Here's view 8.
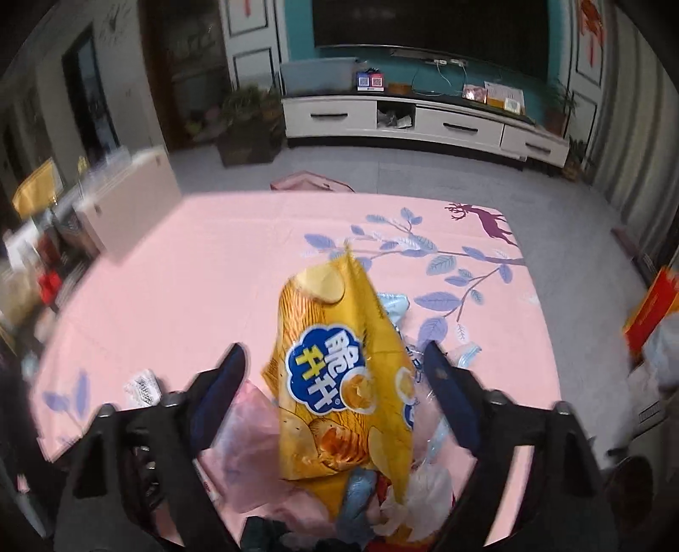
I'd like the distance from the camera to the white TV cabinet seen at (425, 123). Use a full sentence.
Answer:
The distance between the lens and the white TV cabinet seen at (425, 123) is 136.7 centimetres.
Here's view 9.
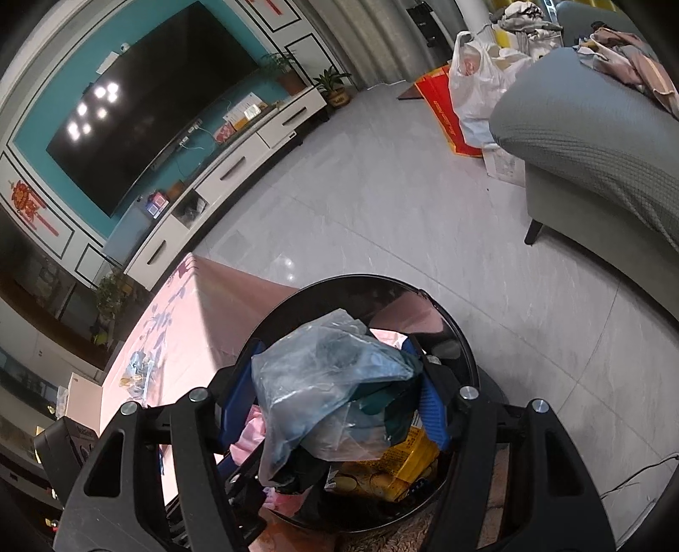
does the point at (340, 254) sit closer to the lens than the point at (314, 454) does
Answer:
no
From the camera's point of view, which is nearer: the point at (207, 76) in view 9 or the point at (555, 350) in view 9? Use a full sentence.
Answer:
Of the point at (555, 350) in view 9 and the point at (207, 76) in view 9, the one nearer the lens is the point at (555, 350) in view 9.
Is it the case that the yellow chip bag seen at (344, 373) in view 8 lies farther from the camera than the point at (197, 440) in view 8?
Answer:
yes
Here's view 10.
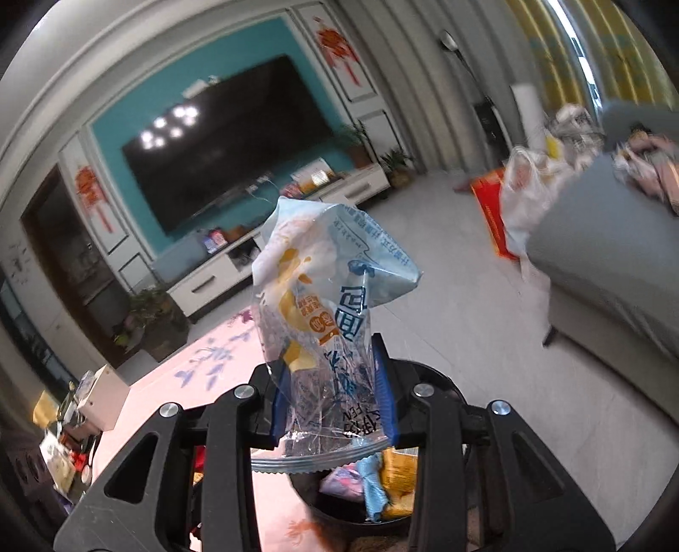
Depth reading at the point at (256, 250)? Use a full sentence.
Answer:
The point at (256, 250) appears at a camera distance of 199.6 centimetres.
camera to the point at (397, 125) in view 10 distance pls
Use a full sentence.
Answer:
The distance between the lens and the point at (397, 125) in view 10 is 225.6 centimetres.
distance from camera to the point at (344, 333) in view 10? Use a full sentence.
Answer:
Measured from the camera, the point at (344, 333) in view 10 is 10.7 centimetres away.
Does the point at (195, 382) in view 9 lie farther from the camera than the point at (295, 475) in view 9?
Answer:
yes
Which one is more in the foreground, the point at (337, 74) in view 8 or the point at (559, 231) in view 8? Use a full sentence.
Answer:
Between the point at (337, 74) in view 8 and the point at (559, 231) in view 8, the one that comes first in depth is the point at (559, 231) in view 8.
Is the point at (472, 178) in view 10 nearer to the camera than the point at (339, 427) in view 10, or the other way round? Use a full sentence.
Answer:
Between the point at (339, 427) in view 10 and the point at (472, 178) in view 10, the one that comes first in depth is the point at (339, 427) in view 10.
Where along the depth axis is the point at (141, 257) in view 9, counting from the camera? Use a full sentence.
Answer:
The picture puts the point at (141, 257) in view 9 at a depth of 154.2 centimetres.
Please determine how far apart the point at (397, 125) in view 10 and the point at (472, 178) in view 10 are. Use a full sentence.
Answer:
The vector from the point at (397, 125) in view 10 to the point at (472, 178) in view 10 has a length of 96.9 centimetres.
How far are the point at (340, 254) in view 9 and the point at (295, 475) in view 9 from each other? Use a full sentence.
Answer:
A string stretched from the point at (340, 254) in view 9 to the point at (295, 475) in view 9 would measure 86.2 centimetres.
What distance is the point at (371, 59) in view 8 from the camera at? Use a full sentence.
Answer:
The scene depth at the point at (371, 59) in view 8 is 130.2 centimetres.
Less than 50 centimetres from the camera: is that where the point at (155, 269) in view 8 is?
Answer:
yes
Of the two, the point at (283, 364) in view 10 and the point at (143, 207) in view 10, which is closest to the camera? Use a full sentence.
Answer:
Depth-wise, of the point at (283, 364) in view 10 and the point at (143, 207) in view 10, the nearer is the point at (283, 364) in view 10.
